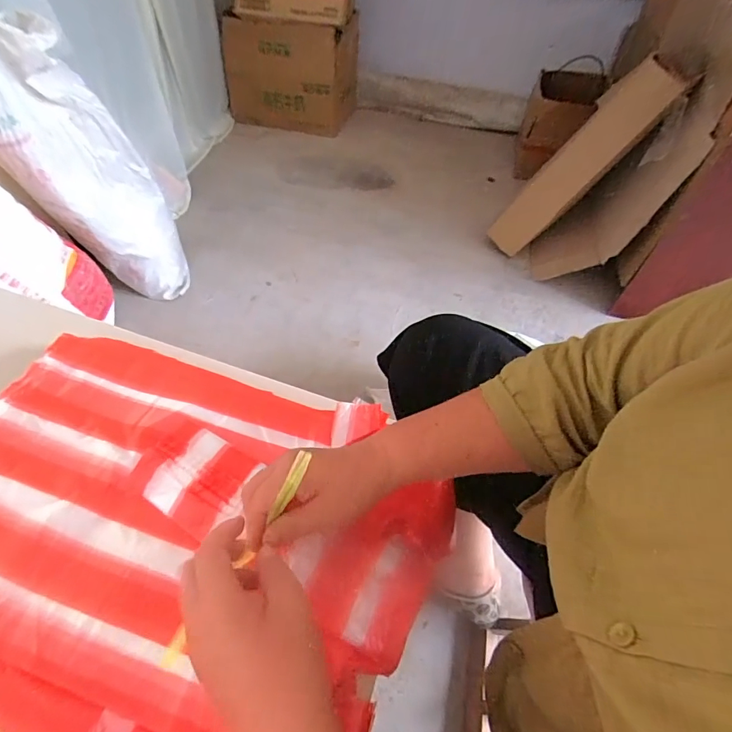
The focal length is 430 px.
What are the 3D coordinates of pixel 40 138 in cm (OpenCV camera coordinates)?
(-72.0, -50.1, 88.3)

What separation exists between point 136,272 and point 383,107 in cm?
164.9

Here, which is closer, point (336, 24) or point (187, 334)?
point (187, 334)

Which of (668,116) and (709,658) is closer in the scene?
(709,658)

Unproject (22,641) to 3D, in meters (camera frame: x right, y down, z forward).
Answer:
(-0.285, 0.227, 0.330)

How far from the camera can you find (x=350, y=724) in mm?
351

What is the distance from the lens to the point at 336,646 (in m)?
0.361

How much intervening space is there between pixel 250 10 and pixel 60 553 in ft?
6.941

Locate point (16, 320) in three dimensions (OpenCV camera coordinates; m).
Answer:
(-0.543, -0.070, 0.617)

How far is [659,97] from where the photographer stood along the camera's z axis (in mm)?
1141

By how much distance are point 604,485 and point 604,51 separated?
2.513 m

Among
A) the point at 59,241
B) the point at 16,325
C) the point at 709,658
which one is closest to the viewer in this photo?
the point at 709,658

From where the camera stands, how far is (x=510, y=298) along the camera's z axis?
4.479 ft

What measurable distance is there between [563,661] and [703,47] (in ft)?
4.719

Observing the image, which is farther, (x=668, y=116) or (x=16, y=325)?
(x=668, y=116)

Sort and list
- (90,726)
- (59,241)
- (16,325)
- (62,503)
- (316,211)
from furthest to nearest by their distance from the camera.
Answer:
(316,211) → (59,241) → (16,325) → (62,503) → (90,726)

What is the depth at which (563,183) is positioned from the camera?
1355mm

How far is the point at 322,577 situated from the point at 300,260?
47.30 inches

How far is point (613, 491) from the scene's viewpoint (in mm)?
305

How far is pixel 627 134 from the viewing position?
121.5 centimetres

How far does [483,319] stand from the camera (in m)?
1.336

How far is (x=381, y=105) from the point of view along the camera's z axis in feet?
7.172

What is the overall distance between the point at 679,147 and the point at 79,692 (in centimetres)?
152.1
